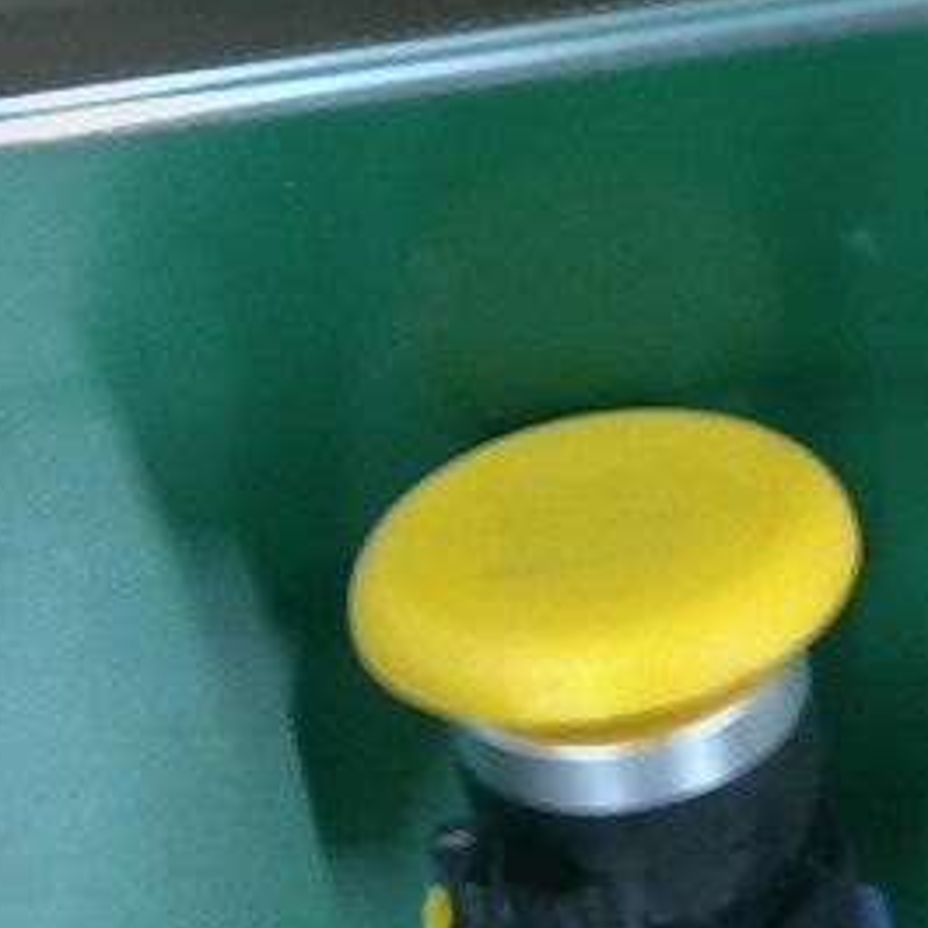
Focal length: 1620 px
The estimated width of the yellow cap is 1.1 inches.
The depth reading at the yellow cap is 5.0 inches.
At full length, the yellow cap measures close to 1.6 inches.
